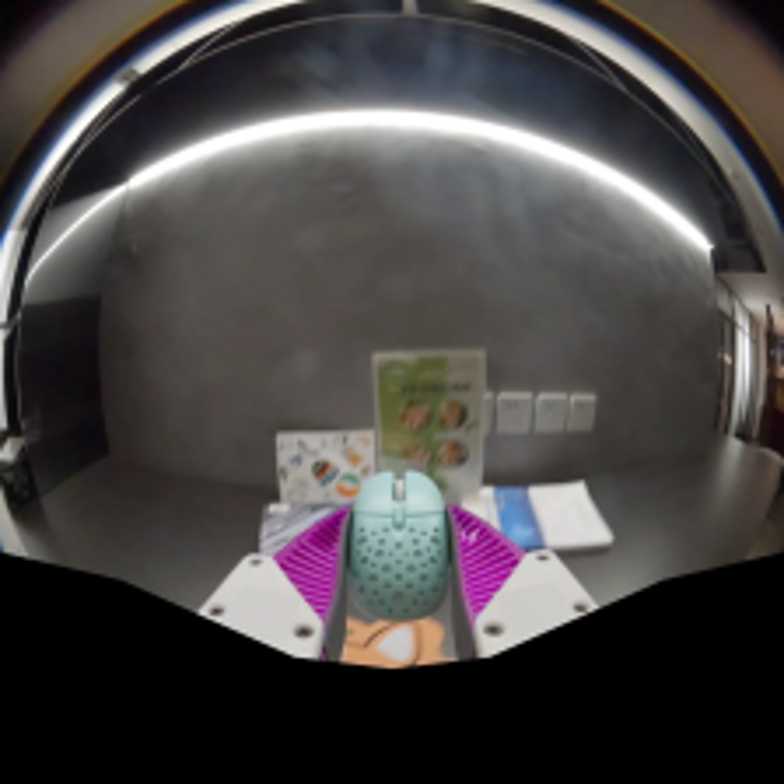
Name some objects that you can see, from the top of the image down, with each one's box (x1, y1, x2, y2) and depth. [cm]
1. green menu sign: [374, 350, 486, 504]; 58.0 cm
2. white wall socket: [497, 392, 532, 434]; 66.0 cm
3. white wall socket: [536, 392, 570, 434]; 66.2 cm
4. white wall socket: [567, 392, 598, 434]; 66.3 cm
5. blue and white booklet: [466, 483, 612, 553]; 50.5 cm
6. orange mouse pad: [343, 598, 455, 668]; 26.1 cm

